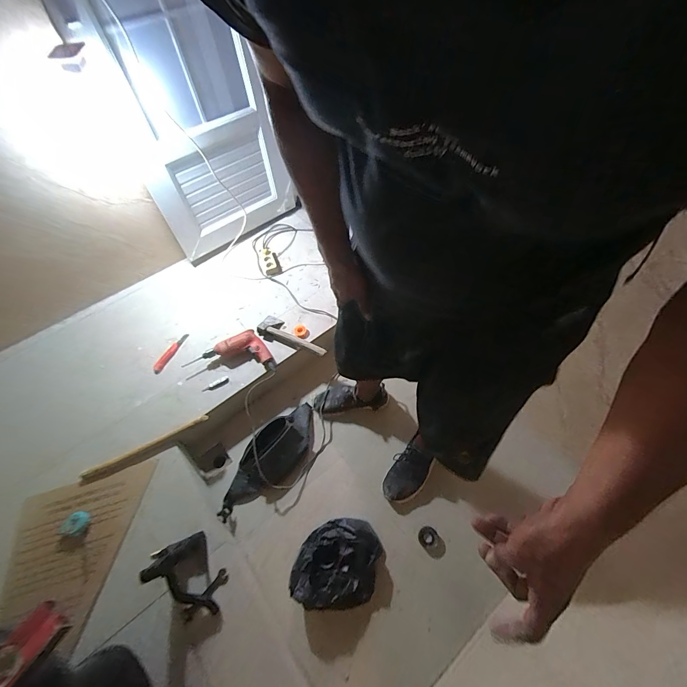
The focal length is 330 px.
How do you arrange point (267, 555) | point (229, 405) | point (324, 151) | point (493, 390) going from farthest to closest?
point (229, 405) → point (267, 555) → point (493, 390) → point (324, 151)

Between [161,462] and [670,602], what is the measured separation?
4.045 ft

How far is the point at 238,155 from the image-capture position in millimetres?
1457

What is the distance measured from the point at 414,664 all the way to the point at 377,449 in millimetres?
571

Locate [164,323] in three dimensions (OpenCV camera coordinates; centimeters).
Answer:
(-78.5, -8.9, 145.0)

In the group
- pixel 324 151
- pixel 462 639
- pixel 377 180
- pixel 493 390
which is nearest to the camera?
pixel 377 180

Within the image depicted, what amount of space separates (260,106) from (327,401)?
129.0 cm

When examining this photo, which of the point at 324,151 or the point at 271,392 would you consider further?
the point at 271,392

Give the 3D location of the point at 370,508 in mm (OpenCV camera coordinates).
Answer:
(90, 544, 1088)

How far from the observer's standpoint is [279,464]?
112.1 centimetres

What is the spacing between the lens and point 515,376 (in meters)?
0.47

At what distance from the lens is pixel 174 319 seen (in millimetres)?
1462

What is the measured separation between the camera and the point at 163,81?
1129mm

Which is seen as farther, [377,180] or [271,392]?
[271,392]

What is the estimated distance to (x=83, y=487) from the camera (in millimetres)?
1064

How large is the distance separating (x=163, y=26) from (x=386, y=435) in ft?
5.25

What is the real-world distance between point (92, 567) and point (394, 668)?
0.87 metres

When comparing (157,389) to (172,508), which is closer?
(172,508)

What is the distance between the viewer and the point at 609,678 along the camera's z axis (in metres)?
0.45

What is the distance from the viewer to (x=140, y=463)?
109.3 cm

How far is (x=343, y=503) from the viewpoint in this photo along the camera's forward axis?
3.613 feet

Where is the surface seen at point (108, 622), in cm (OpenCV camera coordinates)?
(-62.8, 74.5, 88.3)

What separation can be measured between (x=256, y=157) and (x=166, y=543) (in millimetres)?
1568
